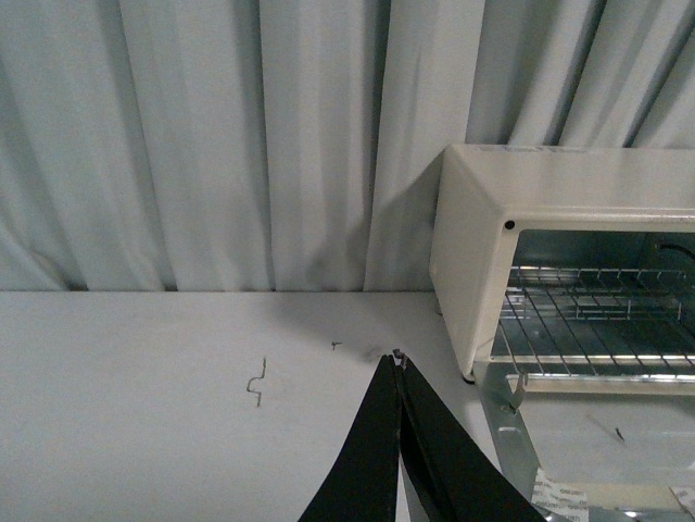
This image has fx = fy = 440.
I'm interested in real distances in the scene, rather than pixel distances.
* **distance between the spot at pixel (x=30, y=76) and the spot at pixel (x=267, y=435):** 0.420 m
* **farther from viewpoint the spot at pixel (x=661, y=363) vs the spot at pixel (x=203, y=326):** The spot at pixel (x=203, y=326)
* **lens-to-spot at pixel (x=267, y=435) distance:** 0.398 m
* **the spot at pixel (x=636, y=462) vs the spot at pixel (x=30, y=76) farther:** The spot at pixel (x=30, y=76)
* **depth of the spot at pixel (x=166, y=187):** 0.497 m
